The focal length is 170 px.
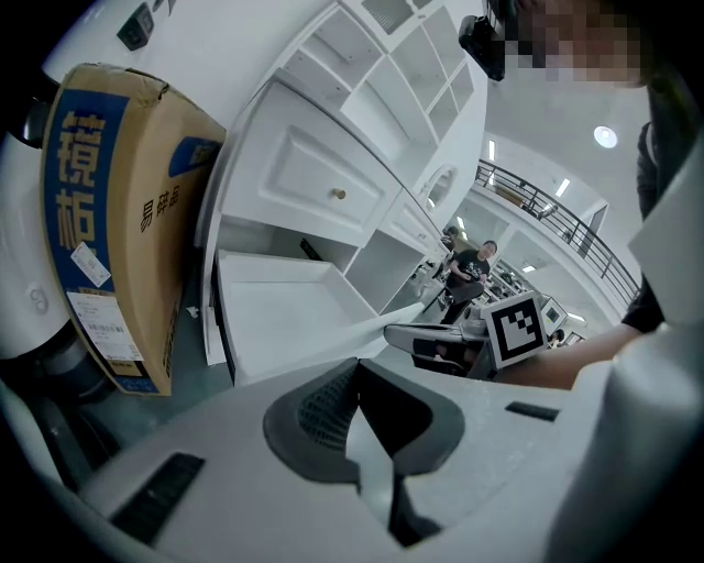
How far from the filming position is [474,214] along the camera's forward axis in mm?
3775

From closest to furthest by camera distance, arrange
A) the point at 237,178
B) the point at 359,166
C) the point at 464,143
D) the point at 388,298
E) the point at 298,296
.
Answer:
the point at 237,178 → the point at 359,166 → the point at 298,296 → the point at 388,298 → the point at 464,143

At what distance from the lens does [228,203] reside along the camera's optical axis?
8.31 inches

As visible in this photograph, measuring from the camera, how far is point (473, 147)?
151.9 centimetres

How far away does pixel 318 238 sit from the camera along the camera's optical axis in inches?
25.09

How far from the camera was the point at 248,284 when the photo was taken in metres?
0.373

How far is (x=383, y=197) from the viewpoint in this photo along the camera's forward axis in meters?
0.413

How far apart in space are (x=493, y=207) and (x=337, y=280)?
4.785 m

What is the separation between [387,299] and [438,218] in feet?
5.451

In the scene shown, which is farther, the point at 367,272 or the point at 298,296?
the point at 367,272

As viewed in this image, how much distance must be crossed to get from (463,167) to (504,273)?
3.053m

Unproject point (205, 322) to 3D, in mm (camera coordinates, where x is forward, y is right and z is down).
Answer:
(324, -368, 107)

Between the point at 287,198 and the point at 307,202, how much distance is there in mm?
42

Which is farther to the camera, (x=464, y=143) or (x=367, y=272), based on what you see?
(x=464, y=143)

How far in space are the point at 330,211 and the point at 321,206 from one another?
1.08 inches

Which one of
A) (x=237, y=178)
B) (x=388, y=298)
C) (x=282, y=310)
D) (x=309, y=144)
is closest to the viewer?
(x=237, y=178)

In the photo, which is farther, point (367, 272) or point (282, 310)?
point (367, 272)

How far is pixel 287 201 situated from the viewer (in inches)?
10.82

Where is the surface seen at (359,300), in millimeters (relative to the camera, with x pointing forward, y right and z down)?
(472, 15, 61)

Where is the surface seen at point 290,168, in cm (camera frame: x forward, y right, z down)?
(23.8, -10.5, -18.6)

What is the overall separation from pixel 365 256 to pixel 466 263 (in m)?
1.396

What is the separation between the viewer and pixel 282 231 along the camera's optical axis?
2.570 ft

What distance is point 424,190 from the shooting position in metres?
1.512
